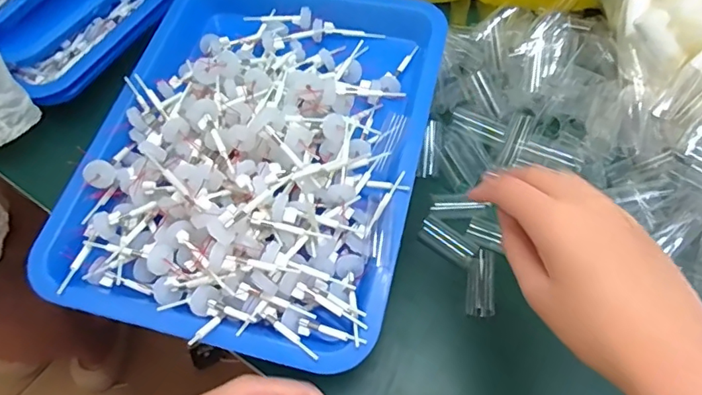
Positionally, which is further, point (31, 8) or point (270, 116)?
point (31, 8)

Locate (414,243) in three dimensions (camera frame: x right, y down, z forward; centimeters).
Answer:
(5.4, 3.9, 42.4)

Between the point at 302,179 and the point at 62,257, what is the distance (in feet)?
0.63

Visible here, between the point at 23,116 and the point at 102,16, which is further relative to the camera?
the point at 102,16

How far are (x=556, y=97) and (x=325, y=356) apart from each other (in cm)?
31.3

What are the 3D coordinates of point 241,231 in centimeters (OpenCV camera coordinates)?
(-7.8, 2.4, 36.0)

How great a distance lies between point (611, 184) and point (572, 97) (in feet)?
0.32

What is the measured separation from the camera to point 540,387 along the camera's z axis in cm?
40.0

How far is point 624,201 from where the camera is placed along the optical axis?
1.299 feet

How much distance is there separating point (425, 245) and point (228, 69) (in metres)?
0.22

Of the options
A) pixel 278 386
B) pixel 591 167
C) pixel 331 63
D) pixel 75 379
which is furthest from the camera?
pixel 75 379

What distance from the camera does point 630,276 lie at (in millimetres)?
218

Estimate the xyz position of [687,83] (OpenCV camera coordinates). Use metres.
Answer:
(0.266, -0.091, 0.386)

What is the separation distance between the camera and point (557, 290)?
235 mm

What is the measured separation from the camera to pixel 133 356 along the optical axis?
42.15 inches

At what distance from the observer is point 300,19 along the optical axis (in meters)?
0.47

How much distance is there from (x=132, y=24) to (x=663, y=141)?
19.76 inches

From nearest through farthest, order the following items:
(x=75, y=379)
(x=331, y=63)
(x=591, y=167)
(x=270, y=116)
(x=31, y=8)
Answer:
(x=270, y=116) < (x=591, y=167) < (x=331, y=63) < (x=31, y=8) < (x=75, y=379)

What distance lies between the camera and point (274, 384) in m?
0.34

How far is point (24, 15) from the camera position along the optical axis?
1.692 ft

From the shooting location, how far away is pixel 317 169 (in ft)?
1.19

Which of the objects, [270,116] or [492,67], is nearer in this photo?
[270,116]

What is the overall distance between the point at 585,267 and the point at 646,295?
1.04 inches
